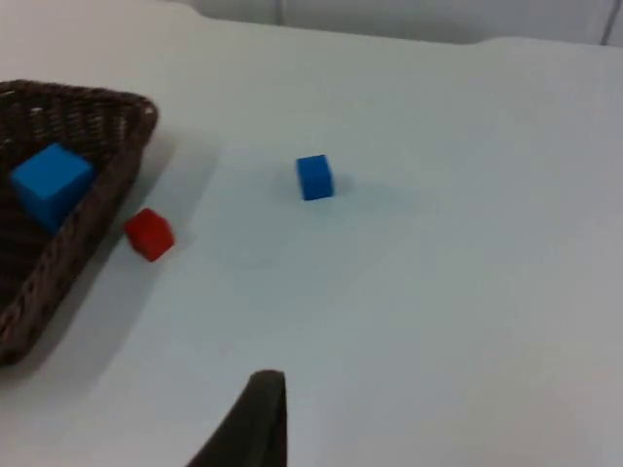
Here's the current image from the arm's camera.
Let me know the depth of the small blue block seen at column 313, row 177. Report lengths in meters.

0.532 meters

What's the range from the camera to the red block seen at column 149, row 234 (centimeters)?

49.7 centimeters

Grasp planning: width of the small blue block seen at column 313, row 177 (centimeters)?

3.0 centimeters

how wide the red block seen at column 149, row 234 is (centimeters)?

3.8 centimeters

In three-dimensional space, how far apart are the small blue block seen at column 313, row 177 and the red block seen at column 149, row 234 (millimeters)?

152 millimeters

